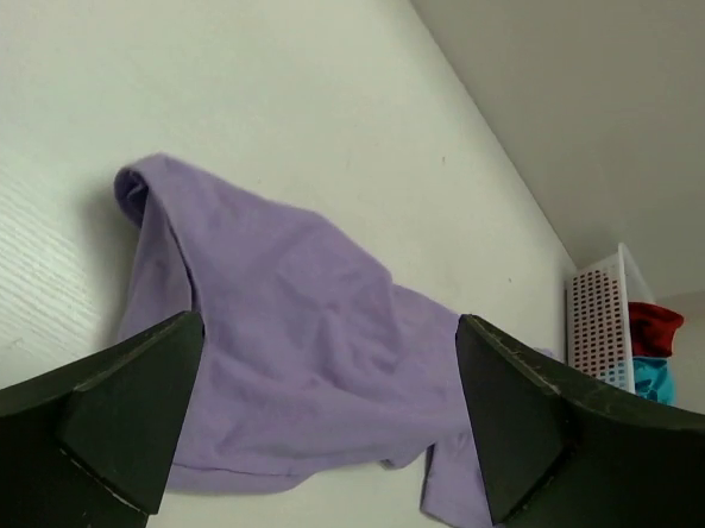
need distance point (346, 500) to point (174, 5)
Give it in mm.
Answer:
388 mm
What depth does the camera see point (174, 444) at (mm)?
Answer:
127 mm
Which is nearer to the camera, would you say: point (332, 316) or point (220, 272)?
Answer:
point (220, 272)
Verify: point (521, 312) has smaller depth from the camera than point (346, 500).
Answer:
nope
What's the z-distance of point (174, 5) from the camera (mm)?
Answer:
331 mm
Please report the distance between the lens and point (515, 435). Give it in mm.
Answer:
99 mm
